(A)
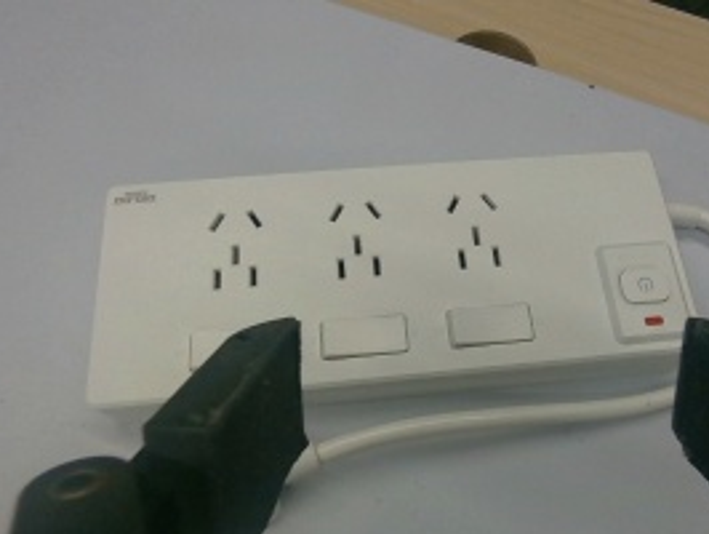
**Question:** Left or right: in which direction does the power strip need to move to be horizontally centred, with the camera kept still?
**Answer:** Left.

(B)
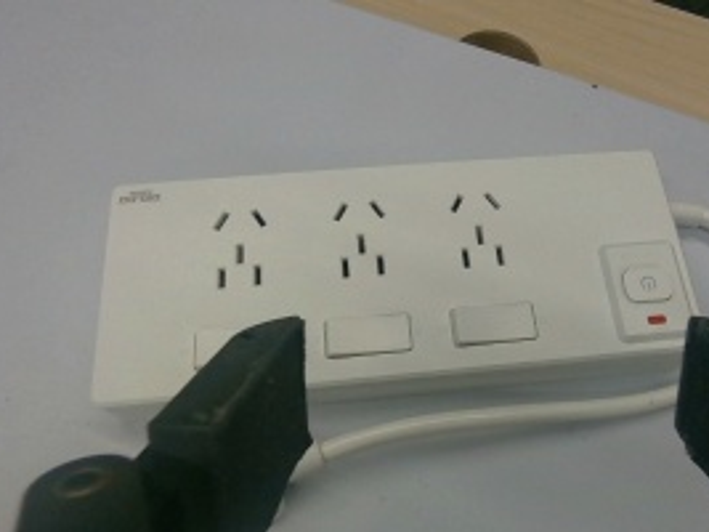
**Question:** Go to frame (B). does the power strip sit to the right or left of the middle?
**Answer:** Right.

